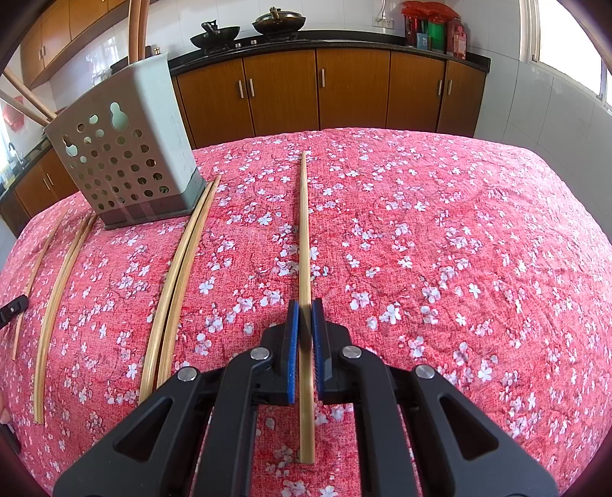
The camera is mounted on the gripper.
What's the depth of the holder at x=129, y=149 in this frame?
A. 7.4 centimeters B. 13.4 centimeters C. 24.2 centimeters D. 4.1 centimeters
B.

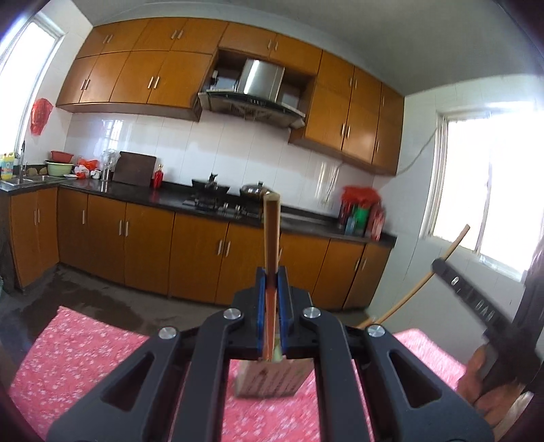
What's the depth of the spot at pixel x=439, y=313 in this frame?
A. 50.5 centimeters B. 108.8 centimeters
B.

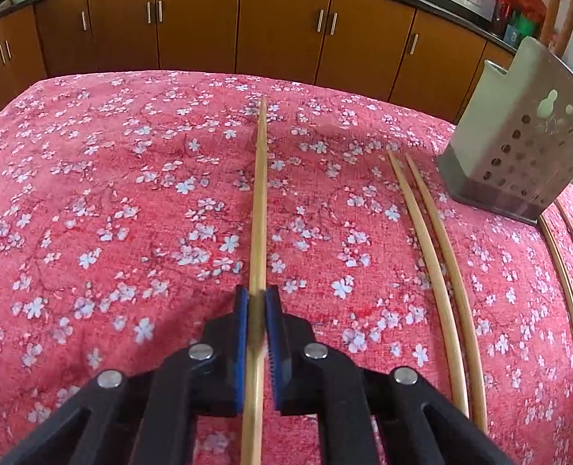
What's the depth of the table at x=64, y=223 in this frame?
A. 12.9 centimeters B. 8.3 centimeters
A.

